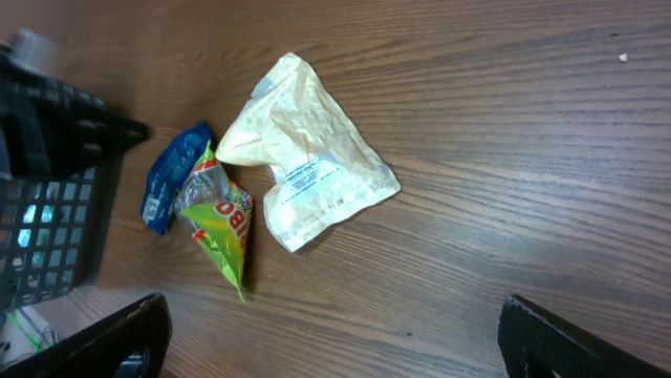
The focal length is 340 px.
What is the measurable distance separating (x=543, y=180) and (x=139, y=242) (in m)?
0.565

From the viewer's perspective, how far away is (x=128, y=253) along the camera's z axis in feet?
1.844

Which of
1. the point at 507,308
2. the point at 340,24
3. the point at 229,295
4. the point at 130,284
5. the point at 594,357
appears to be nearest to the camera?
the point at 594,357

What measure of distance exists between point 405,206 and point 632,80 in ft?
0.643

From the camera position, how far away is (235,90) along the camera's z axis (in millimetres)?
469

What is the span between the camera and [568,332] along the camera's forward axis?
6.9cm

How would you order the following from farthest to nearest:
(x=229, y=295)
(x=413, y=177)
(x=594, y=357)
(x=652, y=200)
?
1. (x=229, y=295)
2. (x=413, y=177)
3. (x=652, y=200)
4. (x=594, y=357)

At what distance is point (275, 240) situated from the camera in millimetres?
404

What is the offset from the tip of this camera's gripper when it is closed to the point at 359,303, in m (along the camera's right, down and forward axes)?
(0.027, 0.082, 0.245)

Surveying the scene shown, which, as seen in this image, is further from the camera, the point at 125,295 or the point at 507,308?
the point at 125,295

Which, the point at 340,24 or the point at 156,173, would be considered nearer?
the point at 340,24

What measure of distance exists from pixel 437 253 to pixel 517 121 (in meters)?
0.132

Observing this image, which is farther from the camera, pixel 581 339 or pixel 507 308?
pixel 507 308

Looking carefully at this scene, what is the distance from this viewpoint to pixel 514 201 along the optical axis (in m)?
0.279

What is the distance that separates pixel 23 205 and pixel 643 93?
2.342ft

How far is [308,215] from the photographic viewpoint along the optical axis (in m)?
0.339

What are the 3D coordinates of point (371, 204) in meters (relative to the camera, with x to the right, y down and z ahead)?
(0.039, 0.017, 0.335)

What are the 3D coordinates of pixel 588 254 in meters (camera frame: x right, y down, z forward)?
(0.190, 0.050, 0.250)

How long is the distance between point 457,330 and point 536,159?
158 mm

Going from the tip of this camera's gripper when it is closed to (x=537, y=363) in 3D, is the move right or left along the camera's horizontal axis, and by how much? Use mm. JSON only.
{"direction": "right", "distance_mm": 49}

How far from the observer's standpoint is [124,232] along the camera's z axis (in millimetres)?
576

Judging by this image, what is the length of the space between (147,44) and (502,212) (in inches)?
25.02

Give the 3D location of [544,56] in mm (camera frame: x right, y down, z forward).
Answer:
(176, -108, 279)

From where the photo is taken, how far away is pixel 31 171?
288 millimetres

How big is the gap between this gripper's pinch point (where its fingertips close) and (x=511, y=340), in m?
0.048

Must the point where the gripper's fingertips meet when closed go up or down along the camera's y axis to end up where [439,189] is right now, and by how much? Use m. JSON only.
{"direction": "up", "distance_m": 0.033}

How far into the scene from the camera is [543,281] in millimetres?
262
